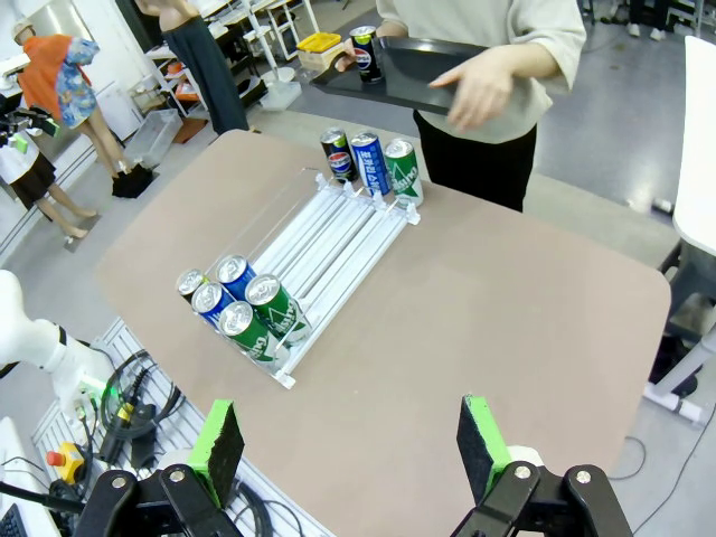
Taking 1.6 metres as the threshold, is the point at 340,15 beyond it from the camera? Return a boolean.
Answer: True
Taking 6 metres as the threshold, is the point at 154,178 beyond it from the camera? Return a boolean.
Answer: False
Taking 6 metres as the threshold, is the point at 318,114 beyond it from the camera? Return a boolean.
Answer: False
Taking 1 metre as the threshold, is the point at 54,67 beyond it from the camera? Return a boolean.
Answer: True
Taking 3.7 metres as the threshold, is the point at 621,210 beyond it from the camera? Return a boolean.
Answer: False
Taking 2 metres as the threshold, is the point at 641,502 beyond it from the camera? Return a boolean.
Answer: False
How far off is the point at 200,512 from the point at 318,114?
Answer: 2.9 metres.
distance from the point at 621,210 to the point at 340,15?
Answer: 3.6 metres.
